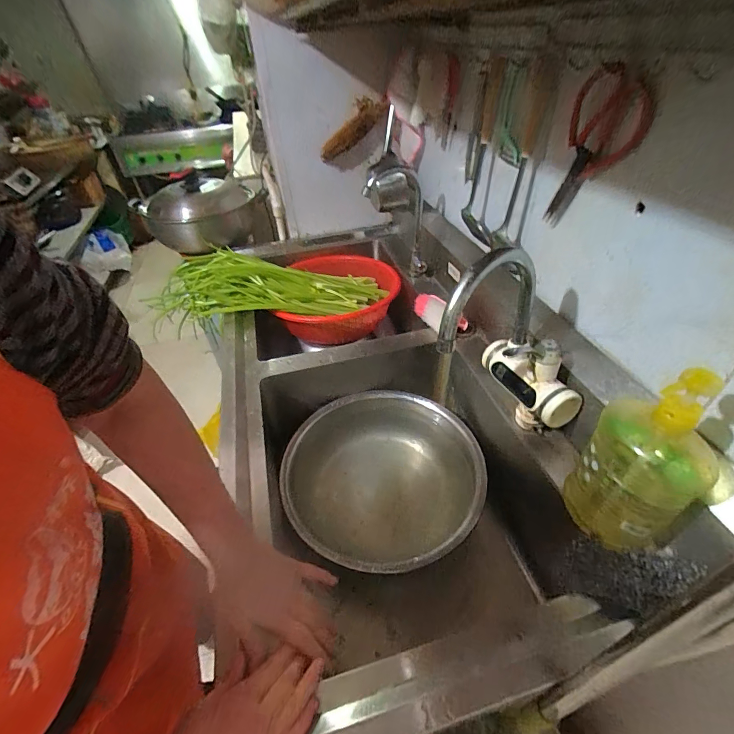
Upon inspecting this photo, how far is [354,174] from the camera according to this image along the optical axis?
106.7 cm

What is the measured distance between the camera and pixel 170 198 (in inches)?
43.58

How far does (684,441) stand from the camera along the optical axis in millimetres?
386

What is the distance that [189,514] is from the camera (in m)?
0.42

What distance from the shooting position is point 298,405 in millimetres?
804

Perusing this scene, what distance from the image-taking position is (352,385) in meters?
0.82

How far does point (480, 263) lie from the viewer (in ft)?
1.48

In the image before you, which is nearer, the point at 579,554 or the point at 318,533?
the point at 579,554

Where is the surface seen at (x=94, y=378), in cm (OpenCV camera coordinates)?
(-21.5, 0.9, 29.5)

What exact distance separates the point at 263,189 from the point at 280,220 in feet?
0.41

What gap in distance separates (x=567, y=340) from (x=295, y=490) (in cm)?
54.8

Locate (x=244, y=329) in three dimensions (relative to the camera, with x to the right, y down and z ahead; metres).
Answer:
(-0.294, -0.090, 0.901)

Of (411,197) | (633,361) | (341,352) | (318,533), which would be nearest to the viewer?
(633,361)

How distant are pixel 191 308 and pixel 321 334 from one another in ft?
1.07

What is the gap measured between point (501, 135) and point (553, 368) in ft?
1.33

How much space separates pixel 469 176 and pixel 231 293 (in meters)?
0.59

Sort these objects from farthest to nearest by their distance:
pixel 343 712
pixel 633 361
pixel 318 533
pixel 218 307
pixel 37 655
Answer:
1. pixel 218 307
2. pixel 318 533
3. pixel 633 361
4. pixel 343 712
5. pixel 37 655

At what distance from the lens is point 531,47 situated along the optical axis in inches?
22.54

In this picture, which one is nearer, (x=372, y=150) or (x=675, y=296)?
(x=675, y=296)

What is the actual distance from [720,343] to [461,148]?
0.65 m

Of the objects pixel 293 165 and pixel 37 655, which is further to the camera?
pixel 293 165

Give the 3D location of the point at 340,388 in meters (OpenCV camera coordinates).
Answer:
(-0.058, 0.046, 0.818)

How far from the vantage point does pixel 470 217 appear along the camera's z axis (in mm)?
759
